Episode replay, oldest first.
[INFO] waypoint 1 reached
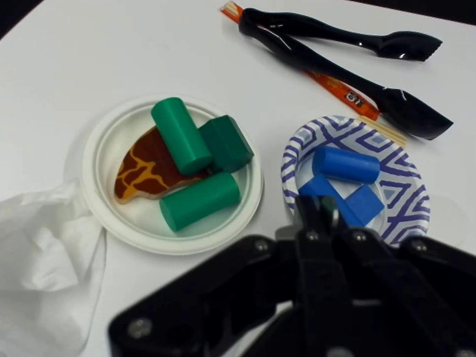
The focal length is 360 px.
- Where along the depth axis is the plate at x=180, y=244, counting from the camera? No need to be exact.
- 28 centimeters
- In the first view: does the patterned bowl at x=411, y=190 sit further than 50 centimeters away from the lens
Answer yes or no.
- No
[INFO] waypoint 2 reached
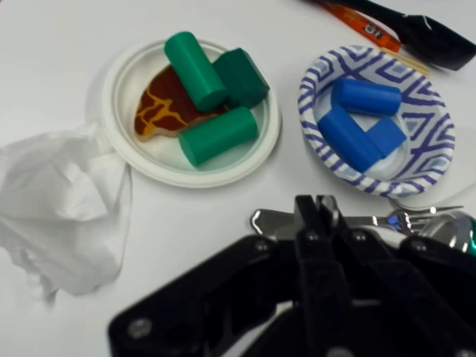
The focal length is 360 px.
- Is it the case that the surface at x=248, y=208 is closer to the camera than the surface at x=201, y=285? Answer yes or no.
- No
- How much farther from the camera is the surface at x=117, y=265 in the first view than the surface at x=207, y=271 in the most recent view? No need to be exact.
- 17 centimeters
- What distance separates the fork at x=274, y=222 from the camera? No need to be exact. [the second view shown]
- 30 centimeters
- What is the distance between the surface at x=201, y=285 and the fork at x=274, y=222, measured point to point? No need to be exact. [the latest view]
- 20 centimeters
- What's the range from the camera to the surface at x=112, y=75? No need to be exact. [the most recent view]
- 30 centimeters
